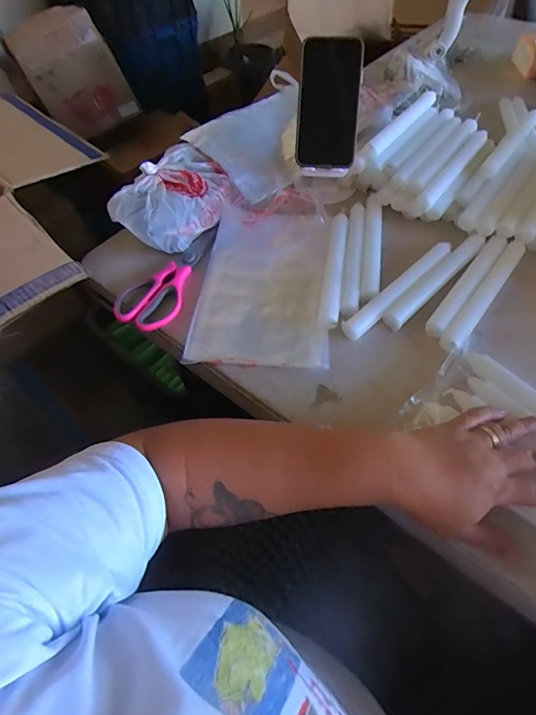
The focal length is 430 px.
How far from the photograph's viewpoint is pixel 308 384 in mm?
452

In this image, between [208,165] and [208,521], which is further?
[208,165]

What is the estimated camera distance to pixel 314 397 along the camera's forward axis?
0.445 meters

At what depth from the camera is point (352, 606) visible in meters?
0.499

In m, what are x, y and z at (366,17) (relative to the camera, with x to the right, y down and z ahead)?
(0.296, -1.018, 1.193)

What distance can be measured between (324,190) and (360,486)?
464mm

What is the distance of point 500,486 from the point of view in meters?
0.331

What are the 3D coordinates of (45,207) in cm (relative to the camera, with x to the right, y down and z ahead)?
(-56.6, -38.8, 110.4)

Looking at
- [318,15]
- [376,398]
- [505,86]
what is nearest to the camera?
[376,398]

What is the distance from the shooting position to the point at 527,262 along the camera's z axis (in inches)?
20.35

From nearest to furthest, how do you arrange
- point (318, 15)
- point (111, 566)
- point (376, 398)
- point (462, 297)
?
point (111, 566) < point (376, 398) < point (462, 297) < point (318, 15)

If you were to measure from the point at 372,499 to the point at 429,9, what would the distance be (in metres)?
1.556

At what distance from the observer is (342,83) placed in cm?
53.2

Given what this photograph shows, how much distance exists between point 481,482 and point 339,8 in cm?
134.6

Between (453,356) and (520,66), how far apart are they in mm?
825

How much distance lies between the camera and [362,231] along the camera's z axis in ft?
1.842

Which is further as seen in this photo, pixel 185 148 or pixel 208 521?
pixel 185 148

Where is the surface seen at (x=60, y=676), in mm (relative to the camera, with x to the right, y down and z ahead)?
(-90, 139, 210)

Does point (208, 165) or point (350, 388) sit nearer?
point (350, 388)

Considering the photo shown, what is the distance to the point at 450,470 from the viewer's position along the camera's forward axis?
0.332 meters

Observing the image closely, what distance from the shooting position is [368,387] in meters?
0.448

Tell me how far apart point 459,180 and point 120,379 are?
848 mm

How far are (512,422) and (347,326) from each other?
0.183 metres
